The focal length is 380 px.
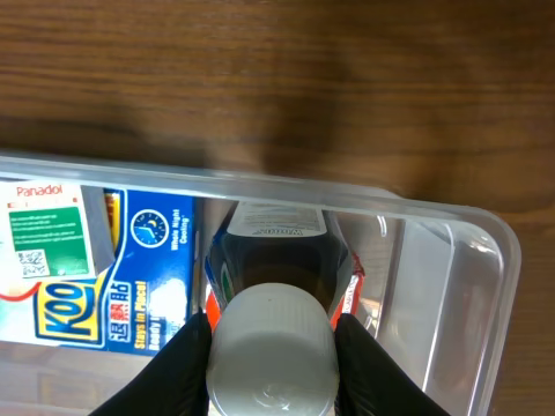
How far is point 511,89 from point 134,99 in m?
0.22

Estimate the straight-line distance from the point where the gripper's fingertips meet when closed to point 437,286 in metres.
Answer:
0.11

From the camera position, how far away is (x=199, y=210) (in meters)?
0.21

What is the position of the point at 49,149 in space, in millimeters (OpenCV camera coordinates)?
(-140, -36, 227)

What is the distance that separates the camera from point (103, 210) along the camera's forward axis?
19.6 cm

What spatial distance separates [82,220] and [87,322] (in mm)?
72

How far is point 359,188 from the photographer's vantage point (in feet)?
0.75

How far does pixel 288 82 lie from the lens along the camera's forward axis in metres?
0.22

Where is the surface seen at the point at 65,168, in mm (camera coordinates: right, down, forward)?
(-75, -14, 132)

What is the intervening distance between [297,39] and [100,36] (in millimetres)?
114

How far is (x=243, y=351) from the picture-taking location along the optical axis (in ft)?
0.26

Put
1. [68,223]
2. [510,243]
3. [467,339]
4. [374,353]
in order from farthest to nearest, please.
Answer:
1. [68,223]
2. [467,339]
3. [510,243]
4. [374,353]

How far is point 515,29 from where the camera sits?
21.1 centimetres

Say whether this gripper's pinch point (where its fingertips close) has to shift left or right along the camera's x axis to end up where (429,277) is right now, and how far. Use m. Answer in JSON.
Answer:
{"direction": "right", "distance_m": 0.077}

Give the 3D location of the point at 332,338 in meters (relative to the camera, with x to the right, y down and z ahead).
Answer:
(0.012, 0.029, 0.085)

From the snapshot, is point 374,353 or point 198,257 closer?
point 374,353

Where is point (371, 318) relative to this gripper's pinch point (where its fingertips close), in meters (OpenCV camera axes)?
(0.063, 0.038, 0.150)

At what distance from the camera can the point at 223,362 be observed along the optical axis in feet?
0.26

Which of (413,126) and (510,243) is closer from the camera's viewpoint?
(510,243)

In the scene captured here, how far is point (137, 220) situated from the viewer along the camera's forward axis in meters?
0.20

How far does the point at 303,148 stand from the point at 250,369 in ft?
0.54

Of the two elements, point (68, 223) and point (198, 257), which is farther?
point (198, 257)

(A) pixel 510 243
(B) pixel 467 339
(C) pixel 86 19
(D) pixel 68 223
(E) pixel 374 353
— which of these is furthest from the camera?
(C) pixel 86 19

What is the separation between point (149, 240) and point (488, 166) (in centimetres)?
20.3

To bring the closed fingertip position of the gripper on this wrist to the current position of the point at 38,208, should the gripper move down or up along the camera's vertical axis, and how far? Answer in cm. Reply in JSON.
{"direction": "up", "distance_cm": 3.4}

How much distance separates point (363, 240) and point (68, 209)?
0.17 m

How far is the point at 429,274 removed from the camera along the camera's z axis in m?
0.19
